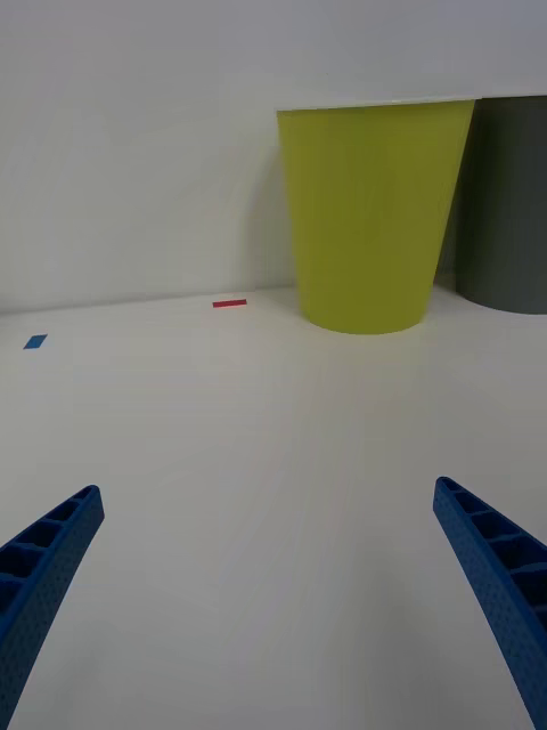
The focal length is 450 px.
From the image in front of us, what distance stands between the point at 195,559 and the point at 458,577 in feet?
0.472

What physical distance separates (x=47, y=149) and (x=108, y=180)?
77mm

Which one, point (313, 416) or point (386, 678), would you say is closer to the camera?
point (386, 678)

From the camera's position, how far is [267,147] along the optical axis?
561 millimetres

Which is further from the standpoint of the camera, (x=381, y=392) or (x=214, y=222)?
(x=214, y=222)

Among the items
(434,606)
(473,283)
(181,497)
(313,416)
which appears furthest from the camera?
(473,283)

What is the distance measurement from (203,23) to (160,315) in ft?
1.111

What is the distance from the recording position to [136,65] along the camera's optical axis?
506 mm

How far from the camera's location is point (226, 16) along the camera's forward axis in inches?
19.43

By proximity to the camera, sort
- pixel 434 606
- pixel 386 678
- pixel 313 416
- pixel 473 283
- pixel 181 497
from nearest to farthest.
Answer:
1. pixel 386 678
2. pixel 434 606
3. pixel 181 497
4. pixel 313 416
5. pixel 473 283

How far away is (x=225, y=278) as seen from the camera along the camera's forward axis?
25.26 inches

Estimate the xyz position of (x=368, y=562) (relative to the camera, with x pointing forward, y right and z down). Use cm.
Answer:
(24.6, 5.3, 10.8)

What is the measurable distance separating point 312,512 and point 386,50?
53.5 centimetres

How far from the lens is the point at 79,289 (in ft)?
2.078

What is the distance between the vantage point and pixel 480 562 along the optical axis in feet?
0.378

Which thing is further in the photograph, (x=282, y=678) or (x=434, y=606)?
(x=434, y=606)

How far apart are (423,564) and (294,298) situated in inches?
16.84

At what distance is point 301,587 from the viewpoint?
23.5 cm

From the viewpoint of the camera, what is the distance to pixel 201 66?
0.512 m

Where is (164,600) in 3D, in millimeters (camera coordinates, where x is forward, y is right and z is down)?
(235, -57, 123)

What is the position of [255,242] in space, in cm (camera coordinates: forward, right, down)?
(61.9, -2.2, -17.3)

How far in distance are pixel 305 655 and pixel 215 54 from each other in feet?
1.913

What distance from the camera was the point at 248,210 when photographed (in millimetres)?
597
